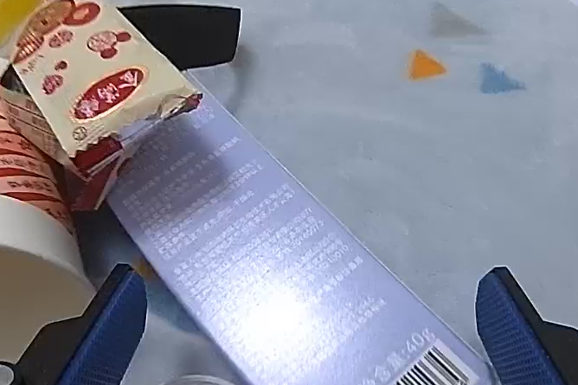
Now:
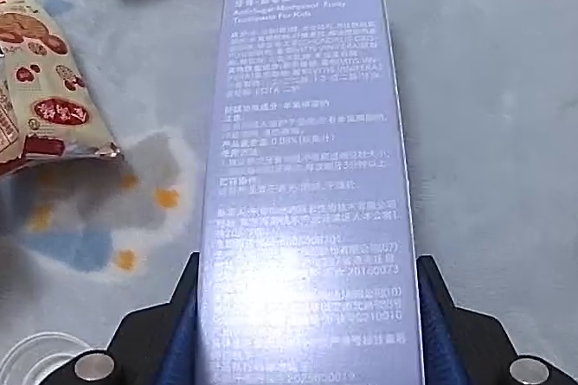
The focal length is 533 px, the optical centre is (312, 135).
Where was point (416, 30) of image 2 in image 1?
[526, 156]
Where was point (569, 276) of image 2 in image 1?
out of view
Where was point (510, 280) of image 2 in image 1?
out of view
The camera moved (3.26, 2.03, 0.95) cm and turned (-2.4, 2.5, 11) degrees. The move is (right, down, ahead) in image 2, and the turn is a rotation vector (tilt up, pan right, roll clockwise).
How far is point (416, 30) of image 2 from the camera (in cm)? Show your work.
Same point in image 1: (526, 156)
Lens distortion: too large to triangulate
Estimated depth ≈ 17.0 cm
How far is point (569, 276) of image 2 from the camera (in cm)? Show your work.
Same point in image 1: out of view, so can't triangulate
Estimated depth ≈ 12.4 cm
